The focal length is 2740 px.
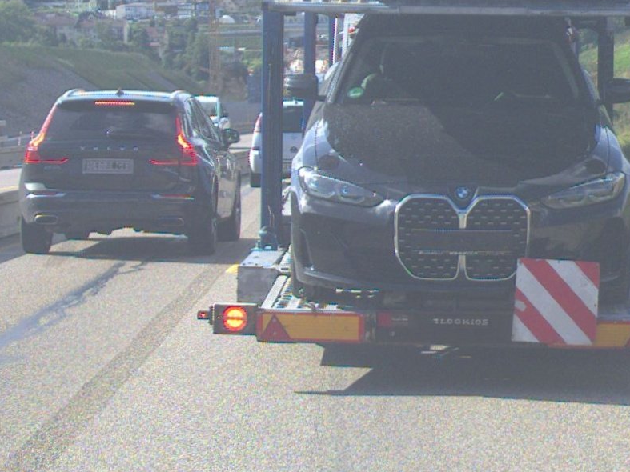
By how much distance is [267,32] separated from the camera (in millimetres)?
14330

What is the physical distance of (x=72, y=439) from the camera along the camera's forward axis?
12261mm

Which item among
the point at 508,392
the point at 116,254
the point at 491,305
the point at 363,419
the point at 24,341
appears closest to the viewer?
the point at 363,419

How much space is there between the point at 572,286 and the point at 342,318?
1.22 m

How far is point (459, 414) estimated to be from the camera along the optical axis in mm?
13421

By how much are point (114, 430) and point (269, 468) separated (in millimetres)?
1484

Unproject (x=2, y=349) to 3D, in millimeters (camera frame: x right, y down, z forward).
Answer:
(-1867, 669, 16489)

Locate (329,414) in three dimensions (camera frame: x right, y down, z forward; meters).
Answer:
(0.07, 0.87, 13.53)

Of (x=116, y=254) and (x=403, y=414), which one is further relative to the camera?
(x=116, y=254)

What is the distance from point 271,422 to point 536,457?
1.71m

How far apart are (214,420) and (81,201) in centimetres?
1307

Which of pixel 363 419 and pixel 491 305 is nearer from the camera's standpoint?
pixel 363 419

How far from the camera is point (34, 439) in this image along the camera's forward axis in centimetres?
1225

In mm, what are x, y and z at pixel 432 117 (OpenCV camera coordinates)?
(633, -636, 14732)

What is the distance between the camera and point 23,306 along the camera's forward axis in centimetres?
2005

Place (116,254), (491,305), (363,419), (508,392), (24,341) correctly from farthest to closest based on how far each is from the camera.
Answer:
1. (116,254)
2. (24,341)
3. (491,305)
4. (508,392)
5. (363,419)

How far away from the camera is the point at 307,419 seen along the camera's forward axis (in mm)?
13268

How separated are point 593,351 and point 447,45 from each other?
2.67 meters

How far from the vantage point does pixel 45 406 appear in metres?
13.7

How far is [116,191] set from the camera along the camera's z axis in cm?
2604

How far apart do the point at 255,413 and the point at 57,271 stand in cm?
1075

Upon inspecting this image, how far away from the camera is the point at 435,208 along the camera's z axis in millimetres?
13741
